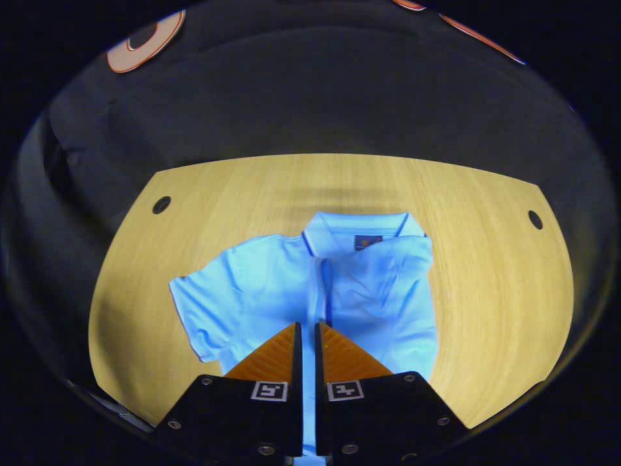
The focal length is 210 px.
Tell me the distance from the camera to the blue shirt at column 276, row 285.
10.1 inches
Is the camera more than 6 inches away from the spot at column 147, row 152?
yes
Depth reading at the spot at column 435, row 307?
8.7 inches
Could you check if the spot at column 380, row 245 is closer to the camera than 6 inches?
no
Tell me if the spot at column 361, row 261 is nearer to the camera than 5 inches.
no
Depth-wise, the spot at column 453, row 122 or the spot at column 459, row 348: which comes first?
the spot at column 459, row 348
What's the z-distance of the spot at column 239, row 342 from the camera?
8.4 inches
